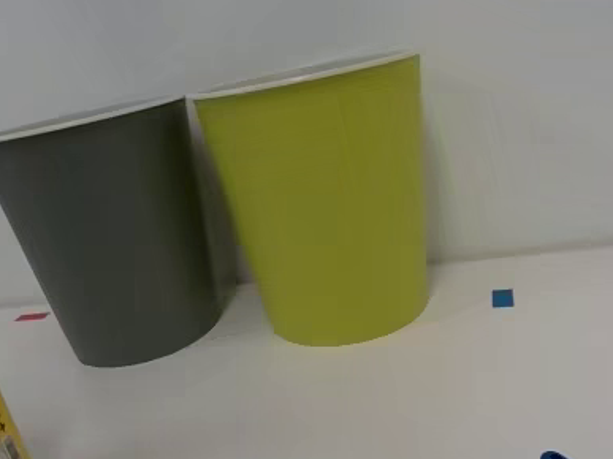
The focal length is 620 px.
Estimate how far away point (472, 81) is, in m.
0.61
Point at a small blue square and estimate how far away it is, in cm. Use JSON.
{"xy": [498, 298], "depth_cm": 59.0}
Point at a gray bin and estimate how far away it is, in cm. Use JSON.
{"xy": [114, 223], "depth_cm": 53.7}
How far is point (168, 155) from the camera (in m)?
0.55
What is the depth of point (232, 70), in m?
0.65
